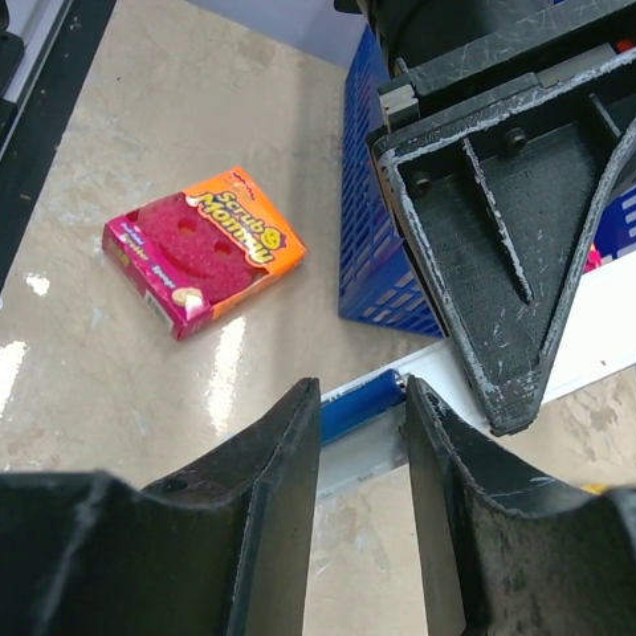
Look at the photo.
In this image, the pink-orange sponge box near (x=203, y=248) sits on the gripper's left.
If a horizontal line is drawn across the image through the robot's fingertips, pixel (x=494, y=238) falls above it.
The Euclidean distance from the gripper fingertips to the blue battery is 0.5 cm.
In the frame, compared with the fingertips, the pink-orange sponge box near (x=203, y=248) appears higher.
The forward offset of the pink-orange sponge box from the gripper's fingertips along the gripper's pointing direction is 24.6 cm.
